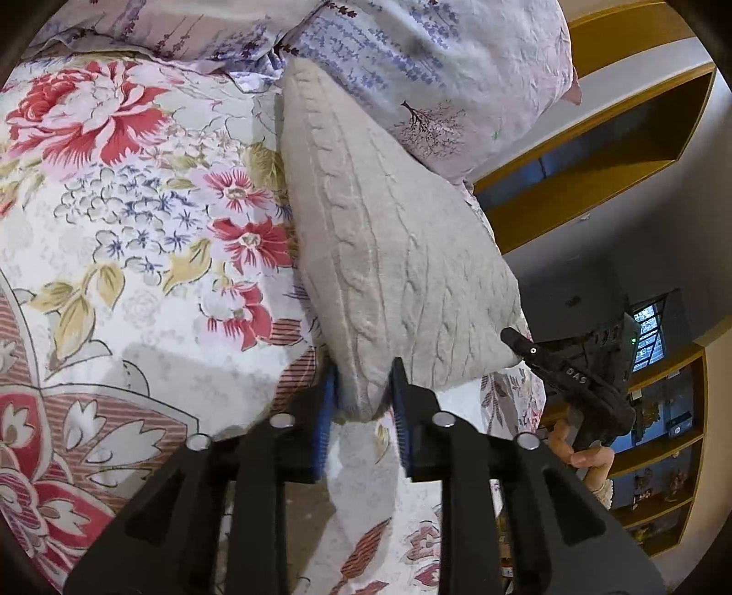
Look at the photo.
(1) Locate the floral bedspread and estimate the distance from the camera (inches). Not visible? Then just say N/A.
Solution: (128, 238), 3.0 inches
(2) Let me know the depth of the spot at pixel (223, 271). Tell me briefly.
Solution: Its depth is about 4.3 inches.
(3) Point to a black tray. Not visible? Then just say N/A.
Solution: N/A
